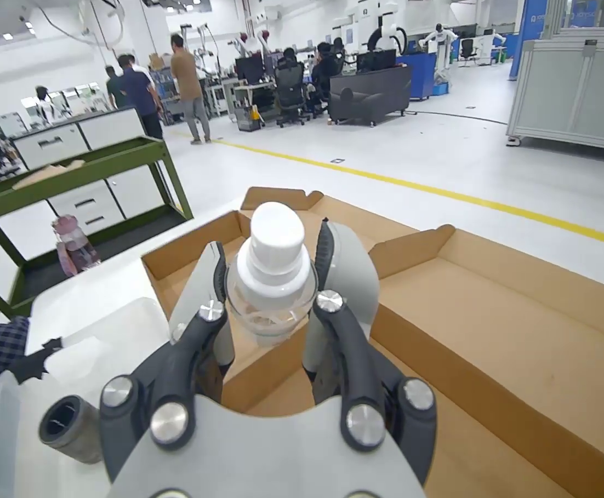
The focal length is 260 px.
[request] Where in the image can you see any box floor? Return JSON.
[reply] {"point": [485, 315]}
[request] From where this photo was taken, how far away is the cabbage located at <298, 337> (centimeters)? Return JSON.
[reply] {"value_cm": null}
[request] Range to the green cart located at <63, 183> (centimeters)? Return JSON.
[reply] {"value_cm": 64.3}
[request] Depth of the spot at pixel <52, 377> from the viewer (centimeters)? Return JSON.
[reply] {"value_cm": 28.7}
